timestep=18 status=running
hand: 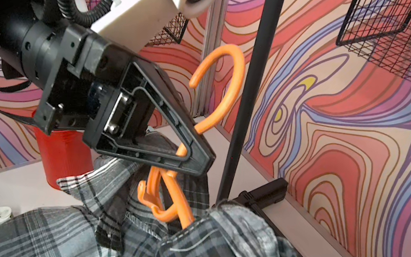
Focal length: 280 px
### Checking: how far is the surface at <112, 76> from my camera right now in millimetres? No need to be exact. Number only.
177

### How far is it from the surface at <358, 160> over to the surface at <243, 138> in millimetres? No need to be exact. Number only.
266

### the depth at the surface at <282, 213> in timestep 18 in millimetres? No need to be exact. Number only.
647

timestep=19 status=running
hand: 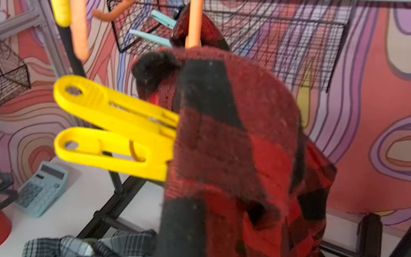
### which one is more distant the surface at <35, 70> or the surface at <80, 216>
surface at <35, 70>

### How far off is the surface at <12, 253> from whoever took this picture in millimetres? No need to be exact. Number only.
611

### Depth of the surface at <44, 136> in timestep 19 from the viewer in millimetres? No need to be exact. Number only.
900

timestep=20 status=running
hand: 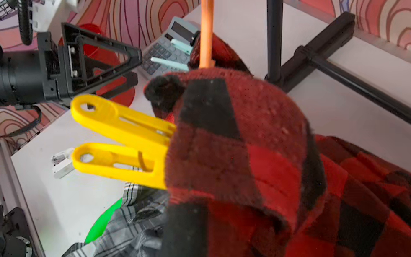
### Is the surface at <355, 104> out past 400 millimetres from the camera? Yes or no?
Yes.

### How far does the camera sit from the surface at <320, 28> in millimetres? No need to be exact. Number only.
636

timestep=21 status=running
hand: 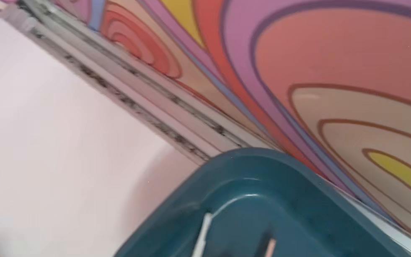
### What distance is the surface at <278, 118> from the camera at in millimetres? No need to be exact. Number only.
236

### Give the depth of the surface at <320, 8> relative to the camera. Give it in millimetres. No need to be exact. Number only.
122

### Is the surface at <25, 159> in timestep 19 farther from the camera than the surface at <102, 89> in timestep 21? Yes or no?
Yes.

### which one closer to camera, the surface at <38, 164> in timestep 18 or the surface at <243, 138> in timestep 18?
surface at <243, 138> in timestep 18

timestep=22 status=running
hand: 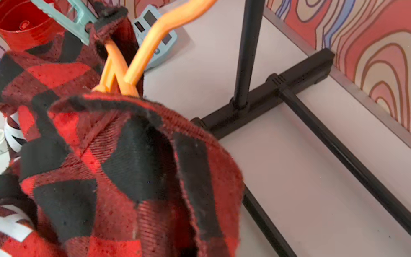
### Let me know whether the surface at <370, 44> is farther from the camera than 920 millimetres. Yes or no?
No.

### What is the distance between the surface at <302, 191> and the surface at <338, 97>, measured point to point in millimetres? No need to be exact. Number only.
191

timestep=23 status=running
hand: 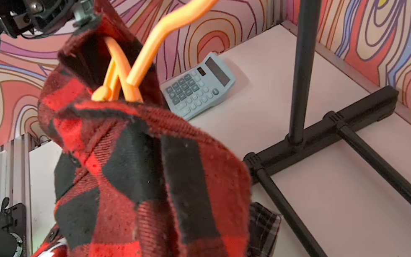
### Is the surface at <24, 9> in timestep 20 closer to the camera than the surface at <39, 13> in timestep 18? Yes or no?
No.

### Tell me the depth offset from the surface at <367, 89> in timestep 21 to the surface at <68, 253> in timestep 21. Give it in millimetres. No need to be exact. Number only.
99

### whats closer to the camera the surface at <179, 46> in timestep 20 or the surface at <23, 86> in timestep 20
surface at <23, 86> in timestep 20

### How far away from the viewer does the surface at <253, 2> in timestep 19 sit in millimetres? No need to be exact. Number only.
579

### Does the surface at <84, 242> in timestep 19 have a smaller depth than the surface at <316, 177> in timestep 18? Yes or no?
Yes.

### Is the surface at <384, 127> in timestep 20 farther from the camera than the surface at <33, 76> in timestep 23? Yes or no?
No.

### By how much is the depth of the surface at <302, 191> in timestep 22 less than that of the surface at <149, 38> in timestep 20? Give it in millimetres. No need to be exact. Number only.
353

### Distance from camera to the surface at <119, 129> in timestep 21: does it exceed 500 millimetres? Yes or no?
No.

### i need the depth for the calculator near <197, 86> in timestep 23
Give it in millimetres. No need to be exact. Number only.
655

